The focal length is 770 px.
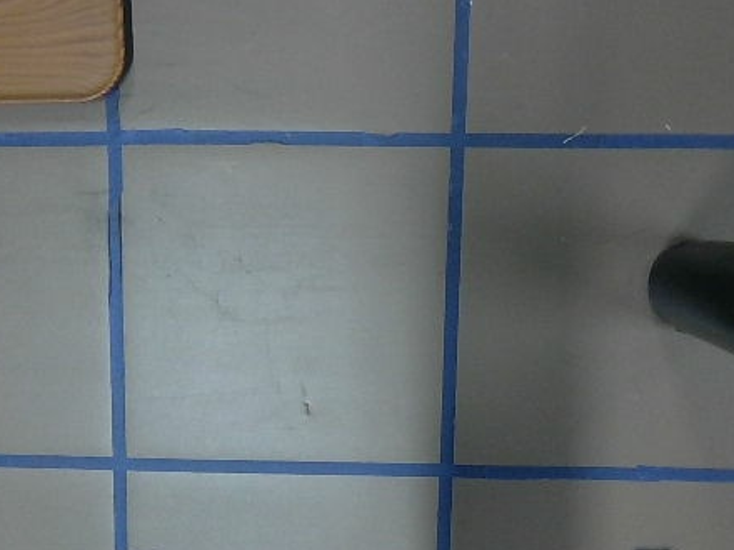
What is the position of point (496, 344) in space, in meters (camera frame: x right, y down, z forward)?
(0.093, 0.050, 0.558)

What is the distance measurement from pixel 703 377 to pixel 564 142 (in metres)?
0.20

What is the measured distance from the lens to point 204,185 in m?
0.54

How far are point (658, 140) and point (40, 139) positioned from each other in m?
0.43

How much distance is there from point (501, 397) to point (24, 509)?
0.36 m

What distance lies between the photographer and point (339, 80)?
0.54m

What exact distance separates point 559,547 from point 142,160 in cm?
41.4

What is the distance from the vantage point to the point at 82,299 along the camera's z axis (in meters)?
0.55

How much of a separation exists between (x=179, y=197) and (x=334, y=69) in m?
0.14

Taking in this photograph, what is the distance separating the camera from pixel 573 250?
552 millimetres

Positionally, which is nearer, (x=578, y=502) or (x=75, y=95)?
(x=75, y=95)

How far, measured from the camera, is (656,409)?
1.854 feet

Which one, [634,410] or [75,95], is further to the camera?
[634,410]

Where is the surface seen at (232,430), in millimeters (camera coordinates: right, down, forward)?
(-99, 115, 561)

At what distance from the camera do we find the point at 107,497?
0.56m

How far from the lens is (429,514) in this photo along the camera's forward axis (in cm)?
57.0

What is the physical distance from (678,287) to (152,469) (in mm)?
388

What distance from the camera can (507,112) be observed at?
1.775 ft

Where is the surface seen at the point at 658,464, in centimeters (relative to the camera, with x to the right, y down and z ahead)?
(21.2, 13.8, 56.9)

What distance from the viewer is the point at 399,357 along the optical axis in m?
0.56
